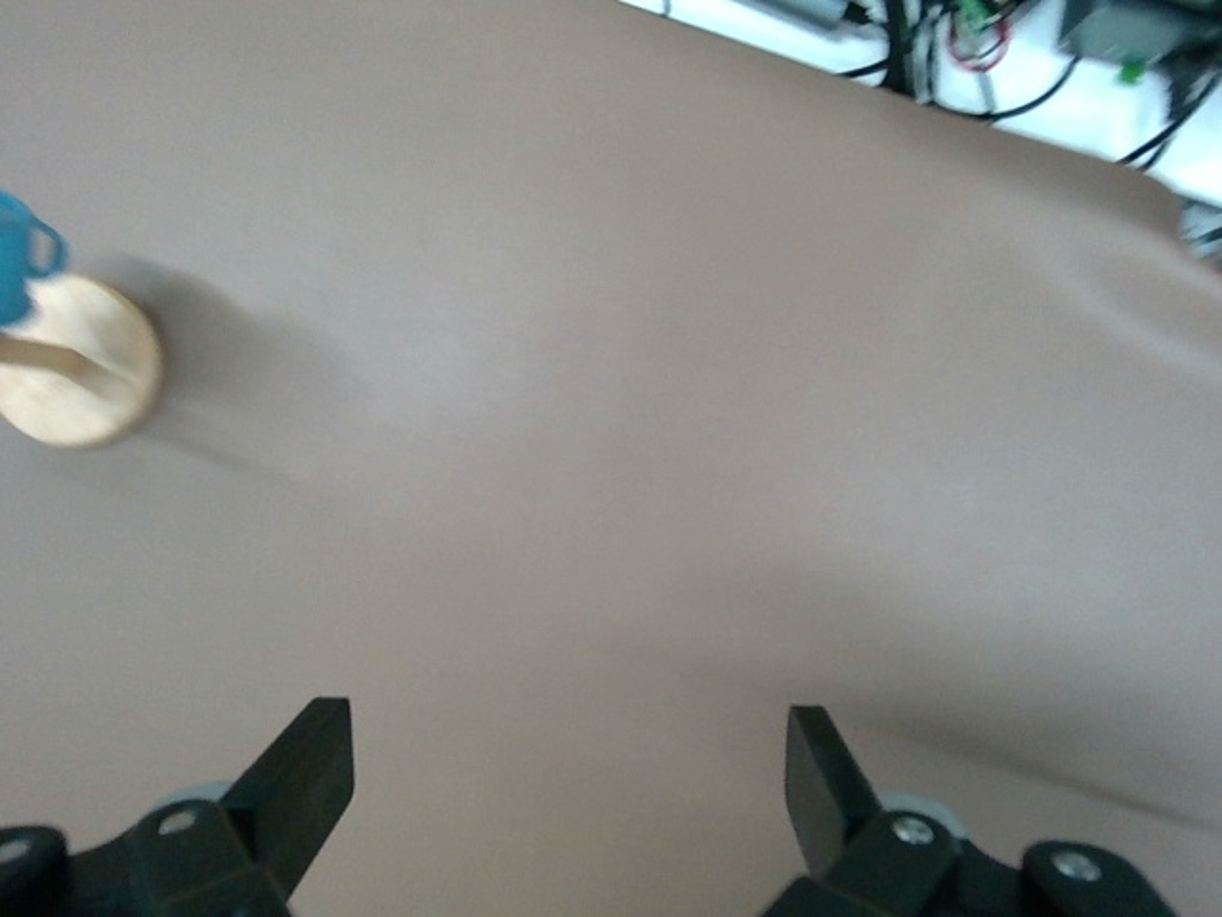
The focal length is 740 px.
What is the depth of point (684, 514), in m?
0.574
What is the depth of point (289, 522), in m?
0.576
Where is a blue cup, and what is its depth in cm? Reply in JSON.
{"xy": [31, 247], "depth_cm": 44.9}
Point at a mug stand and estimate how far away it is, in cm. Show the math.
Pixel: (83, 362)
Endpoints: (81, 277), (81, 446)
Size in the image = 446 − 277 = 169 px
True size ≈ 12.8 cm
Depth = focal length × true size / size in the image = 740 × 12.8 / 169 = 56.0 cm
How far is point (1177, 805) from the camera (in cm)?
57.9
